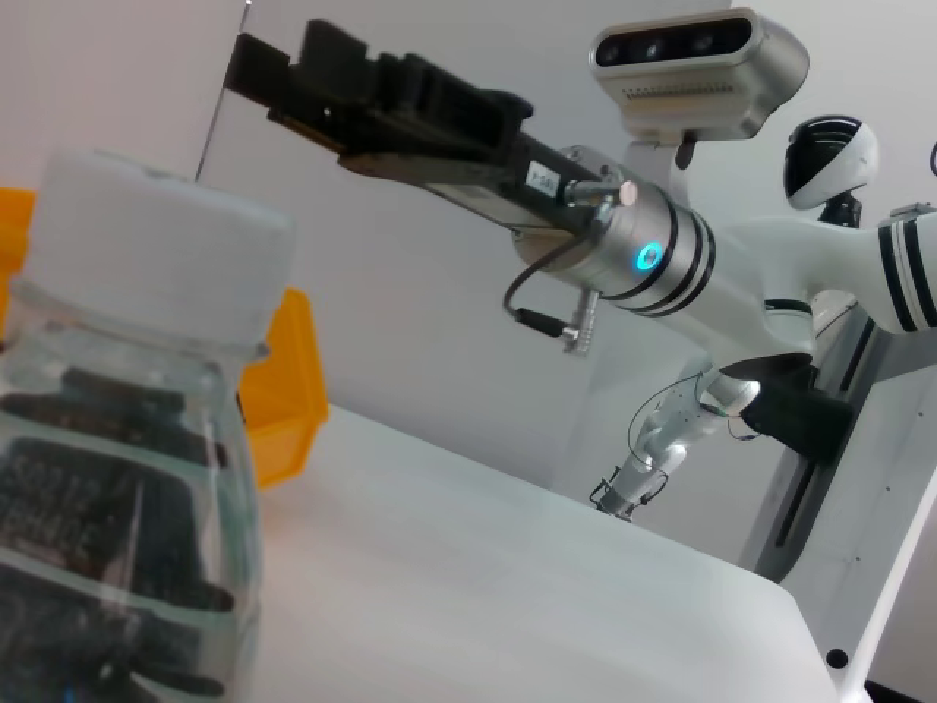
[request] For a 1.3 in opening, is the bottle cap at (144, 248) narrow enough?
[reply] Yes
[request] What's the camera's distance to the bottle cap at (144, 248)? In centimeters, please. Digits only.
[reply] 10.3
